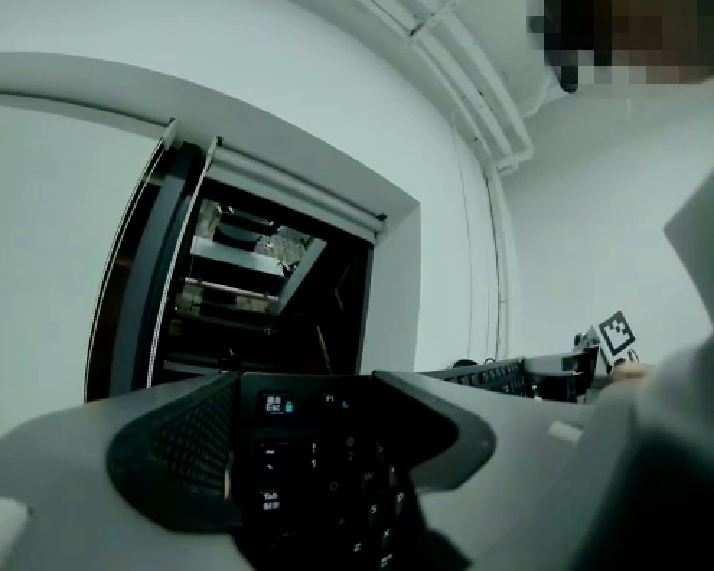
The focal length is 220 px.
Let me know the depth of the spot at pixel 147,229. The depth is 391 millimeters.
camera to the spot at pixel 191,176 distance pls It's roughly 482 millimeters from the lens.
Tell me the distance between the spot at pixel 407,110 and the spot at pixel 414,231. Looks like 700 millimeters.
